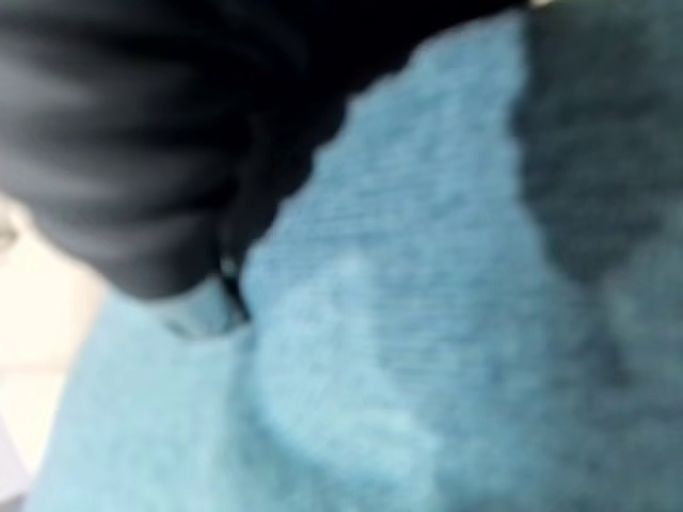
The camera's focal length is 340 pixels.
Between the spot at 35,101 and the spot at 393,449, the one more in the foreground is the spot at 35,101.
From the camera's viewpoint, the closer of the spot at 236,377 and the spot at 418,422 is the spot at 418,422.
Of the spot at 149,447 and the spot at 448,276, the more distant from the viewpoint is the spot at 149,447.
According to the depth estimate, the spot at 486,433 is 6.0 cm from the camera.
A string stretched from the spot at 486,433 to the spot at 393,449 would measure 1.8 cm.
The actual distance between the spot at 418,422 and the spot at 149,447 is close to 7.6 cm.
